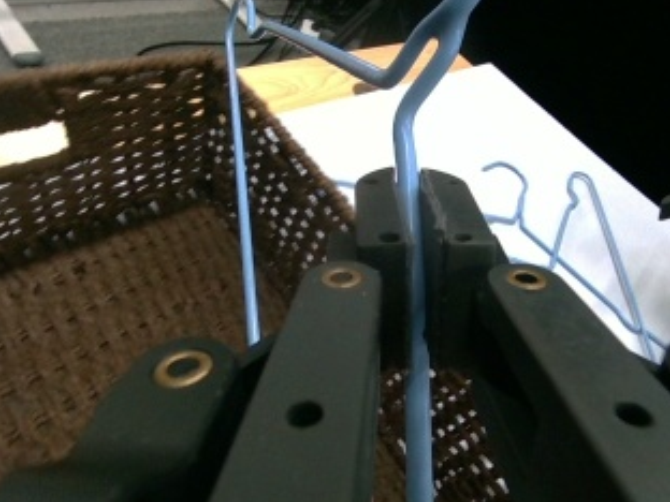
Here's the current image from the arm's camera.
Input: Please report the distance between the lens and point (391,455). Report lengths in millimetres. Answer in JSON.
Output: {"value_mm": 290}
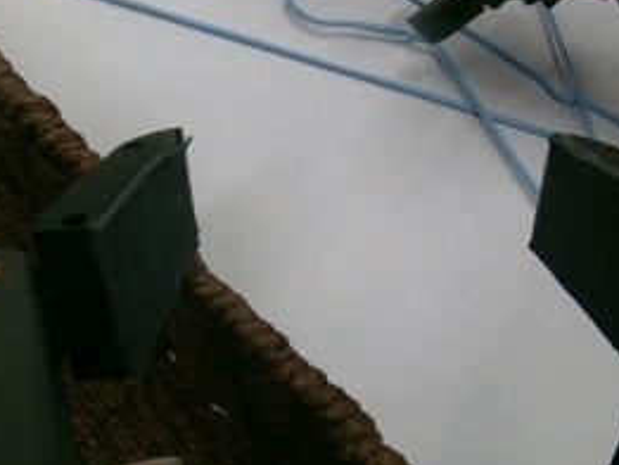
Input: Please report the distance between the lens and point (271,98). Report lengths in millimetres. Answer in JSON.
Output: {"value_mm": 288}
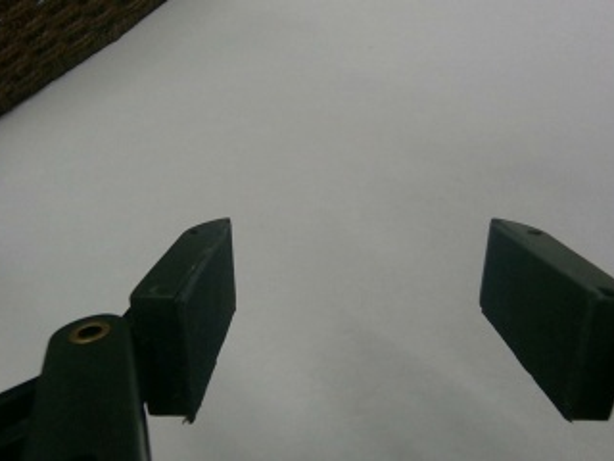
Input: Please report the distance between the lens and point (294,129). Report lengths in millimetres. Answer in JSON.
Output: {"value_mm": 244}
